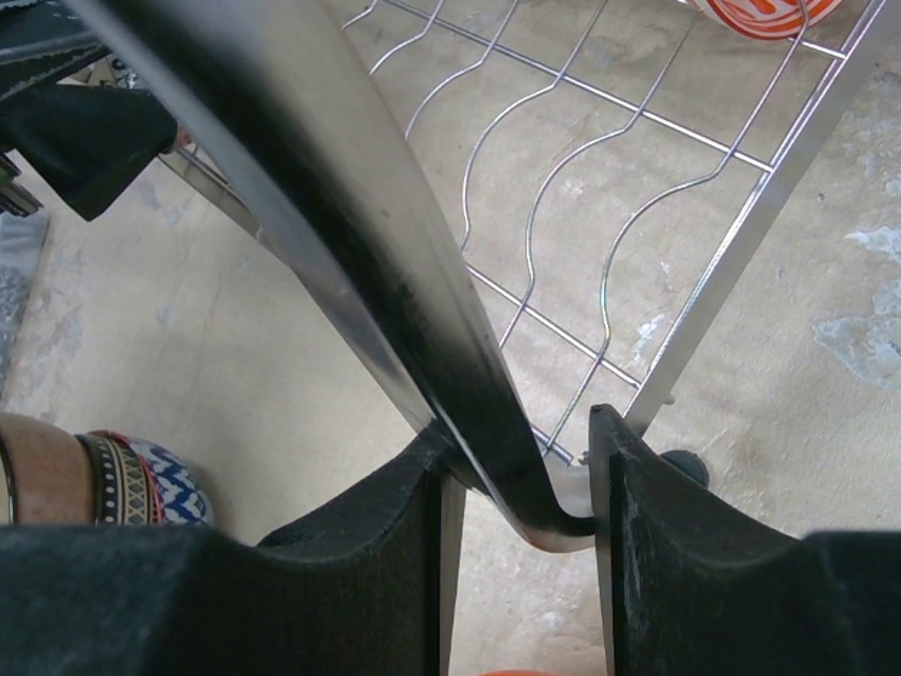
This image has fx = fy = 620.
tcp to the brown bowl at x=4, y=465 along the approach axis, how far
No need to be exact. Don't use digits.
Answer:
Five centimetres.
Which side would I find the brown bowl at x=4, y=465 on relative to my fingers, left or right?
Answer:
Left.
